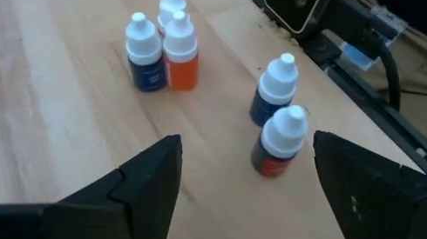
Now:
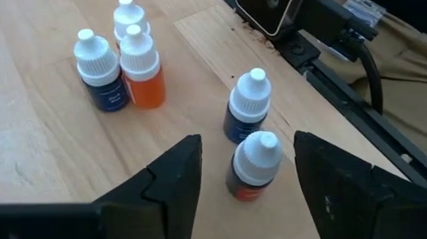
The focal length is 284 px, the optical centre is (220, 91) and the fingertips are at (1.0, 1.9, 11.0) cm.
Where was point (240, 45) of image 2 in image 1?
[267, 41]
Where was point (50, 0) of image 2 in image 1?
out of view
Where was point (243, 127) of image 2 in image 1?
[270, 109]
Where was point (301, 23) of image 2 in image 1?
[326, 24]
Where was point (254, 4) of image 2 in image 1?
[282, 4]
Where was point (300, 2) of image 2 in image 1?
[325, 3]
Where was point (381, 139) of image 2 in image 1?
[397, 133]
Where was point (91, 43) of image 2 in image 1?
[143, 24]
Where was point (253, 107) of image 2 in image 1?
[281, 89]
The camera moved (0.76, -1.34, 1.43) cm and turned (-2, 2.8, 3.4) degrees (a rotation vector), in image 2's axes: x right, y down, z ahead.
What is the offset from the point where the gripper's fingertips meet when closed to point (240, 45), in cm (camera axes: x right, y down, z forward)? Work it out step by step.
Match in image 1: (267, 41)
Lens distortion: small
Without the rotation = (267, 41) rotated by (2, -2.8, -3.4) degrees = (250, 29)
Shift in y = 29 − 45 = -16 px
Pixels from centre = 29 − 91 = -62 px
Depth = (focal length × move down − pixels from centre × move ahead) ÷ shift = (284 × (-1.34) − (-62) × 1.43) ÷ (-16) = (-380.56 − (-88.66)) ÷ (-16) = -291.9 ÷ (-16) = 18.2 cm
Right of the camera = (x − centre x) × depth ÷ focal length = (240 − 220) × 18.2 ÷ 284 = 1.3 cm
Down from the camera = (y − centre y) × depth ÷ focal length = (45 − 91) × 18.2 ÷ 284 = -2.9 cm
Offset = (right, down, depth) − fingertips = (1.3, -2.9, 18.2) − (1.0, 1.9, 11.0) = (0.3, -4.8, 7.2) cm
Between the fingers? no
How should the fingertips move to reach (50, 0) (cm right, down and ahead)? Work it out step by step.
Match in image 1: out of view, so can't triangulate
Depth by eye ≈ 19.1 cm
Right of the camera ≈ -11.6 cm
Down from the camera ≈ -6.2 cm
Offset = (right, down, depth) − fingertips = (-11.6, -6.2, 19.1) − (1.0, 1.9, 11.0) = (-12.6, -8.1, 8.1) cm
Between the fingers? no
